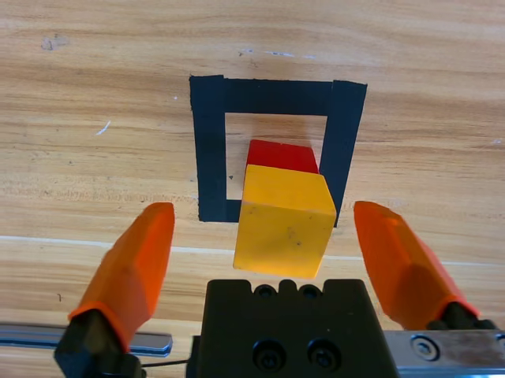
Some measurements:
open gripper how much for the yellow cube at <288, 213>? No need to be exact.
4 cm, roughly.
